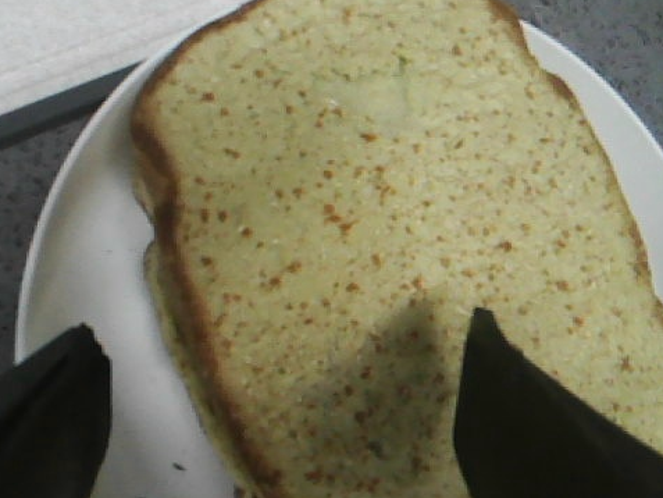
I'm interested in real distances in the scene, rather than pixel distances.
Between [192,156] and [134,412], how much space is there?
6.3cm

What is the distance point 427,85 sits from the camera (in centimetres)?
15.6

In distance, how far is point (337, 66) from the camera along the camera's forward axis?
0.15 m

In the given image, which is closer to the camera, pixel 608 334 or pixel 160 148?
pixel 160 148

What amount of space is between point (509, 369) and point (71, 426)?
6.4cm

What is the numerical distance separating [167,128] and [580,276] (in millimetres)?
98

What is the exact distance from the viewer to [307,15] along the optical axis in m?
0.15

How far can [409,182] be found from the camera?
150 mm

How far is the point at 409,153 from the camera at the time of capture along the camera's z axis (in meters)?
0.15

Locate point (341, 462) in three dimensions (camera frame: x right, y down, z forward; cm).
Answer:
(0.2, 4.2, 13.7)

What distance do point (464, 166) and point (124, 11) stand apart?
96mm

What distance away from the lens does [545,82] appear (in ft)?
0.54

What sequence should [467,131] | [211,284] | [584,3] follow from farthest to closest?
1. [584,3]
2. [467,131]
3. [211,284]

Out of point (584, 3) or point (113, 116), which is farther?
point (584, 3)

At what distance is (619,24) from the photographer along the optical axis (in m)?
0.23

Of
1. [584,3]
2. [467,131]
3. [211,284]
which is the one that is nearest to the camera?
[211,284]

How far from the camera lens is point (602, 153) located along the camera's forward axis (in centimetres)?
16.6

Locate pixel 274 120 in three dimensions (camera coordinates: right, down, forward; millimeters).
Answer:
(-12, -27, 143)

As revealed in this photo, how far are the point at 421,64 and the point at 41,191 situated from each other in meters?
0.10

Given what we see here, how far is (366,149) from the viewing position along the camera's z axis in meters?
0.15

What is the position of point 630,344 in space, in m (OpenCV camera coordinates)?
(0.068, 0.022, 0.160)

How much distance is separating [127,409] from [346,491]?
5.6 centimetres
